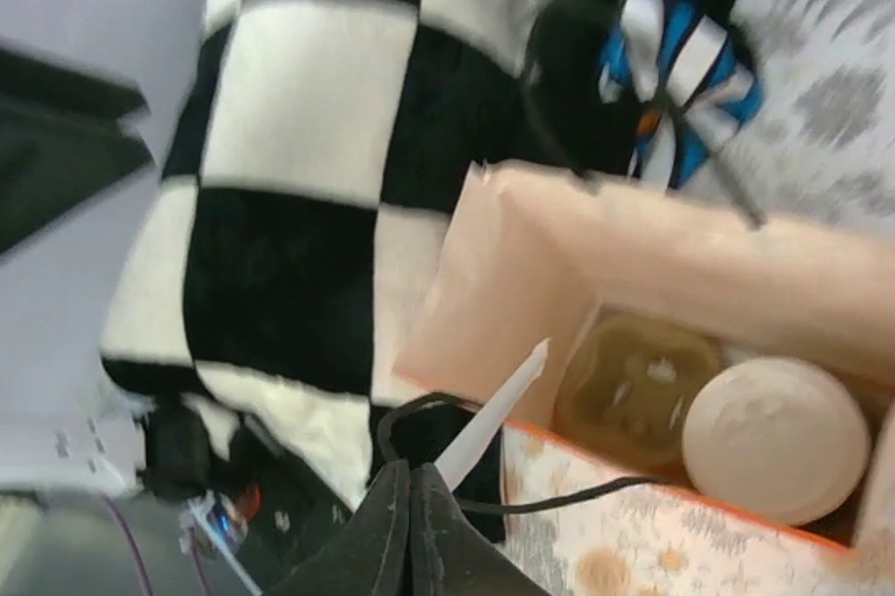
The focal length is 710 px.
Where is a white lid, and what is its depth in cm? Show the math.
Position in the image: (774, 442)
Edges: (751, 510), (805, 364)
Size in pixels = sqrt((805 - 751)**2 + (510 - 364)**2) = 156 px
True size ~ 8.2 cm
Depth = focal length * true size / size in pixels = 710 * 8.2 / 156 = 37.3 cm
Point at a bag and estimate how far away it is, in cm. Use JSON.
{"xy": [565, 252], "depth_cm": 42.8}
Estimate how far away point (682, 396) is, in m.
0.532
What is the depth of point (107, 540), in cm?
84.2
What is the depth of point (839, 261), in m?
0.285
